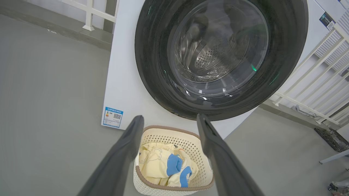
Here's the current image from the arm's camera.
Measured point to point, the door at (152, 68) and point (183, 17) are 15.2 centimetres apart.
The depth of point (183, 17) is 33.7 centimetres.
Comparing how far point (167, 121) and the door at (152, 68) are from the camera, the farther is point (167, 121).
Looking through the camera, point (293, 140) is about 123.0 centimetres away.
In this image, the depth of point (103, 30) is roughly 110.3 centimetres.
From the viewpoint of this photo, point (35, 10) is 96.6 centimetres away.
Point (47, 171) has a depth from the camera of 38.0 centimetres.
Judging by eye, point (93, 14) is 98.8 centimetres from the camera.
